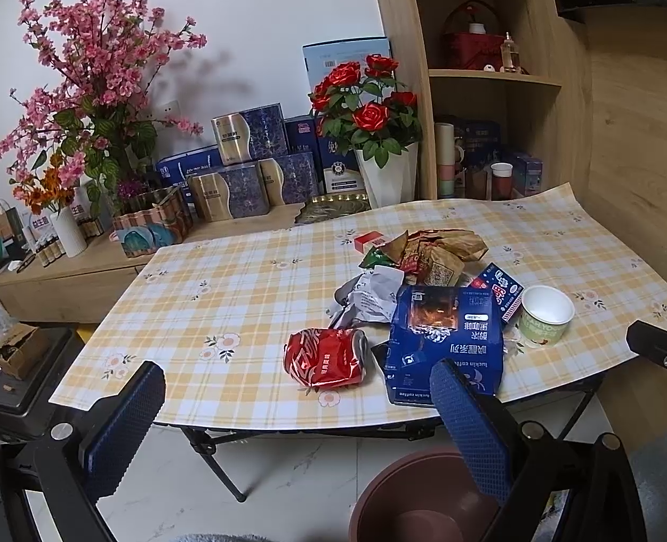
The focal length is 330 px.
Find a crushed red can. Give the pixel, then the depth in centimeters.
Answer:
(327, 359), 39.5 centimeters

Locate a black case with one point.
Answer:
(15, 383)

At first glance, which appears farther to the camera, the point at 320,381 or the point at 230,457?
the point at 230,457

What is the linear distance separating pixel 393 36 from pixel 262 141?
51.7 cm

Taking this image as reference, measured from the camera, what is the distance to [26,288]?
938mm

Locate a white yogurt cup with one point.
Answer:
[546,313]

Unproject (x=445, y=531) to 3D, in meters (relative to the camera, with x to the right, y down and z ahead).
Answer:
(0.248, 0.522, 0.480)

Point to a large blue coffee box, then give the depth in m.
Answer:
(449, 335), 0.382 m

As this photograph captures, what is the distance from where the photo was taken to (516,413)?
77.6 cm

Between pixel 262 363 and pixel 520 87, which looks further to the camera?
pixel 520 87

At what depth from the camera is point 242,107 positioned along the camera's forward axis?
3.286ft

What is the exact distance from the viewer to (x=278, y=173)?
978 millimetres

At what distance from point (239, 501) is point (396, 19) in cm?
131.8

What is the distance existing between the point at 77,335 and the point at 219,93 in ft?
3.368

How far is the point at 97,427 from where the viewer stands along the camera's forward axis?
6.1cm

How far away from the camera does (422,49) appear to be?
607mm

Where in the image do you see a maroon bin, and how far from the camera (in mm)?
(420, 521), 514 mm

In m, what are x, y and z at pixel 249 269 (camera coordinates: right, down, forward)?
(-0.172, -0.003, 0.661)

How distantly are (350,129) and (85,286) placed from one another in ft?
3.327

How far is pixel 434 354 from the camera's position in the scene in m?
0.373

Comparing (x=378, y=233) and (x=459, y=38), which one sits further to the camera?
(x=459, y=38)

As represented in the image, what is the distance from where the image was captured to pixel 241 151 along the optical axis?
92.7cm
